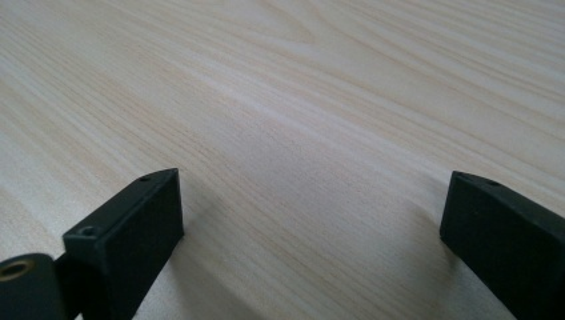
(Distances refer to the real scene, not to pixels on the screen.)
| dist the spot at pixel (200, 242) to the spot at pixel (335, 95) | 8 centimetres. |
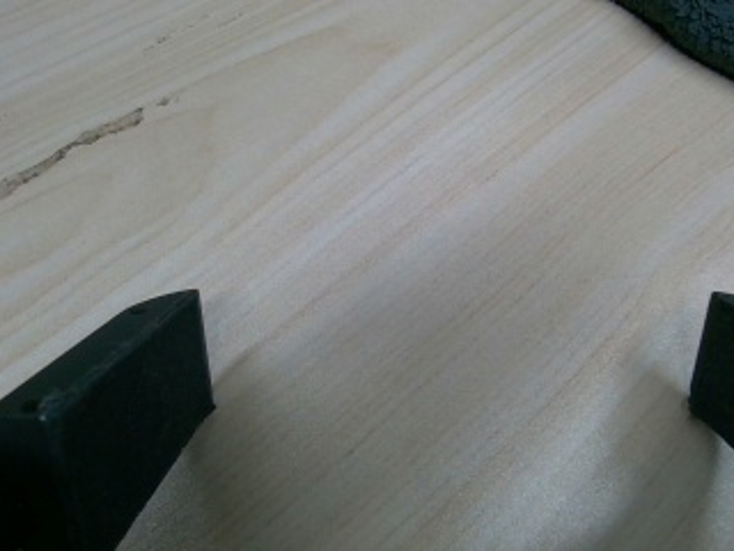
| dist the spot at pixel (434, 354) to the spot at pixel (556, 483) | 3 centimetres. |
